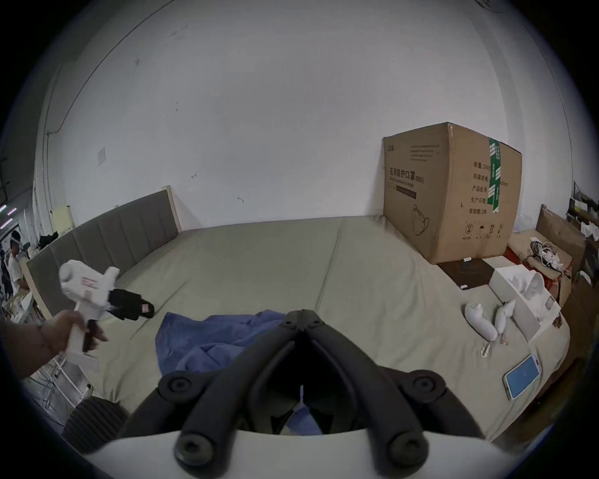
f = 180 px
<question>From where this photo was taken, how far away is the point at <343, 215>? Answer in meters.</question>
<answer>The depth is 1.118 meters.</answer>
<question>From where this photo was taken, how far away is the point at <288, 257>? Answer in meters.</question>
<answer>The depth is 0.686 meters.</answer>
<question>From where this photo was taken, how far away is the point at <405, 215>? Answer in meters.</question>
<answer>The depth is 0.751 meters.</answer>
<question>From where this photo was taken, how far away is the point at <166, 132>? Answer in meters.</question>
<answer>The depth is 0.915 meters.</answer>
